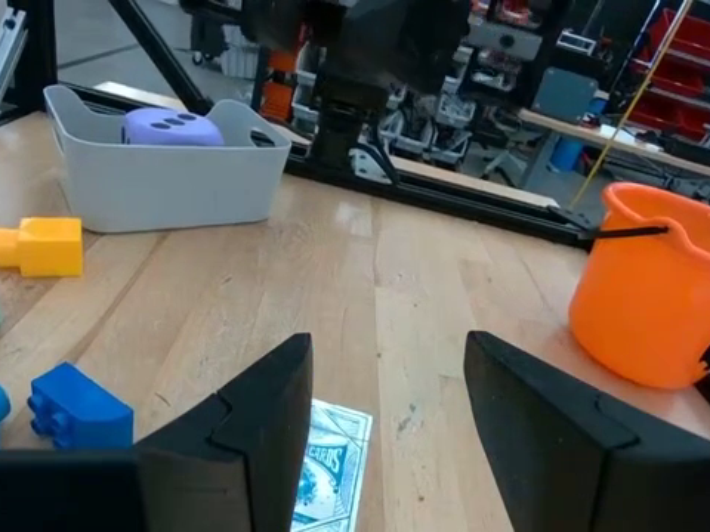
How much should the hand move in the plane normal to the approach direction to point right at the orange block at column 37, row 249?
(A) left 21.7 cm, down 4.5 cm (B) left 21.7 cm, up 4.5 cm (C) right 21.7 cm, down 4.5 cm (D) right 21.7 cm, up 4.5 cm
A
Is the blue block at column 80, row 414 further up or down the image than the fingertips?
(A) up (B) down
B
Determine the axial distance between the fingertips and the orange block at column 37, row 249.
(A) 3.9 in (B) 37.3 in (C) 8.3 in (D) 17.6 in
C
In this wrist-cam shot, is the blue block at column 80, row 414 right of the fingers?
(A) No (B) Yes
A
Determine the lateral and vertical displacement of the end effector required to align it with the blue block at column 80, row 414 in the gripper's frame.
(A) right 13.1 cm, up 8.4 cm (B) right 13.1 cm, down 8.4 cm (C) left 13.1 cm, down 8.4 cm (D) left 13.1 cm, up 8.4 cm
C
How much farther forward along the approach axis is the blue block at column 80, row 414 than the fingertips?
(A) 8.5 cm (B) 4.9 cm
A
